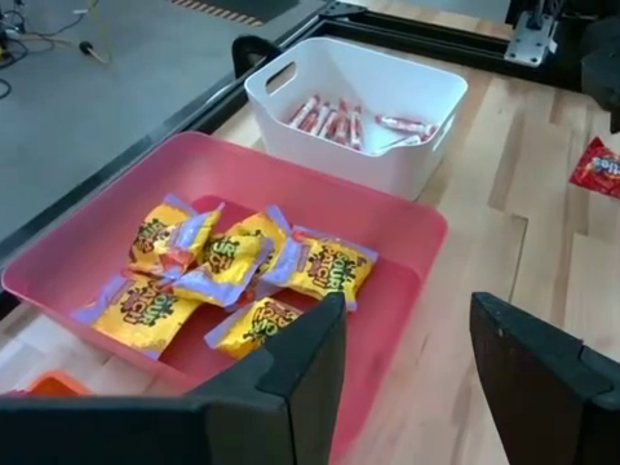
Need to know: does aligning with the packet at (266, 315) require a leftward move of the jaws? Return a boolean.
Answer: true
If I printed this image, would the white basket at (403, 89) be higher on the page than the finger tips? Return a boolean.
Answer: True.
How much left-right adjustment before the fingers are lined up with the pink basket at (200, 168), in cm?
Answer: About 17.1 cm to the left.
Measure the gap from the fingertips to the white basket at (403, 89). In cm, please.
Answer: About 39.8 cm from the white basket at (403, 89).
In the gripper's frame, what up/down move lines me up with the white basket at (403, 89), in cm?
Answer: The gripper should go 5.0 cm up.
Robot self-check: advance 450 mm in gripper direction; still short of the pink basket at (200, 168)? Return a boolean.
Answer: false
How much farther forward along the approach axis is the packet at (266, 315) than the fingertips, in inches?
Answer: 6.2 in more.
